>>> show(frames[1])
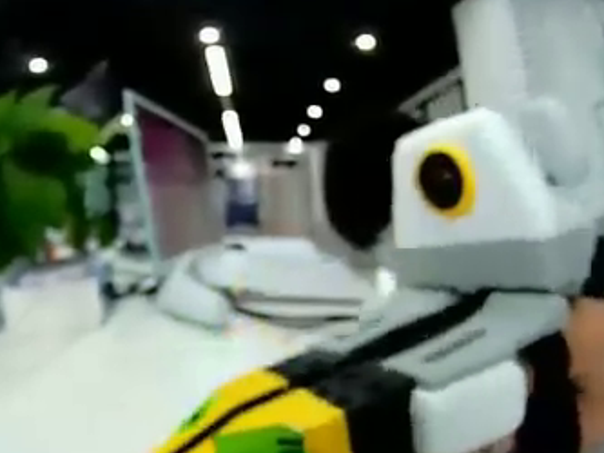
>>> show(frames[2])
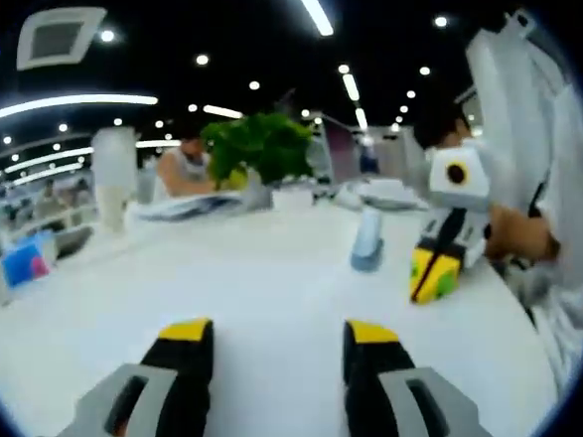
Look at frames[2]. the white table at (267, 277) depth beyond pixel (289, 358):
10 cm
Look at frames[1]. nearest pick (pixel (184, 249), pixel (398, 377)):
Pixel (398, 377)
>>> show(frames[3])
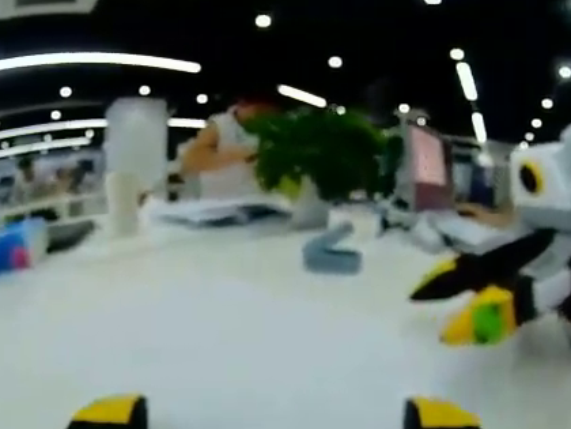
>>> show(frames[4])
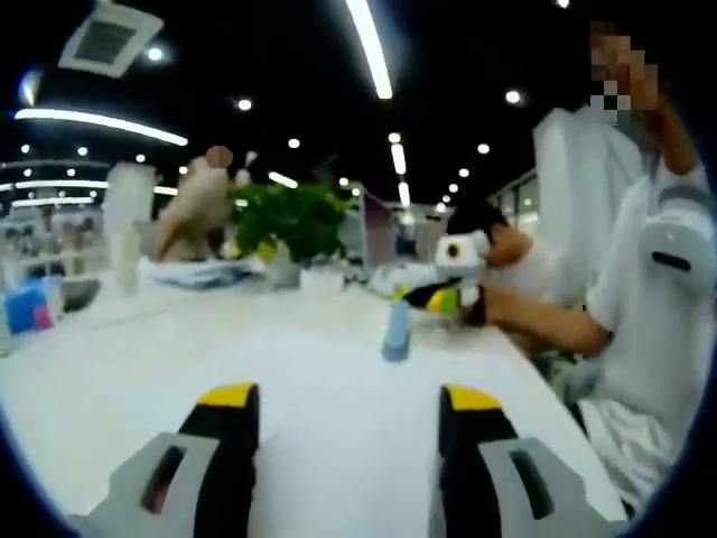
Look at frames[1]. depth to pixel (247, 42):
406 cm
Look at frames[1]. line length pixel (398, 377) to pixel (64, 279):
32 cm
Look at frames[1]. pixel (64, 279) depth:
30 cm
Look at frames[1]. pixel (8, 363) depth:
22 cm
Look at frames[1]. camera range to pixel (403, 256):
16 cm
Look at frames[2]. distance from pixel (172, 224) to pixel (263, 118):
36 cm
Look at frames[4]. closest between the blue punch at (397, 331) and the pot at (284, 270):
The blue punch
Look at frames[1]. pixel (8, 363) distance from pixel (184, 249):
32 cm
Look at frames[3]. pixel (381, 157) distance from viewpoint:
61 cm
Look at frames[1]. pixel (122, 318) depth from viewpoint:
35 cm
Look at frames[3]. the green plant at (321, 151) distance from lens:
53 cm
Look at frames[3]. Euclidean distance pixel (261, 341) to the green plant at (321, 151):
41 cm
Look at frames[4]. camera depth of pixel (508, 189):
484 cm
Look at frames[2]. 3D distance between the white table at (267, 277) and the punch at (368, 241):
10 cm
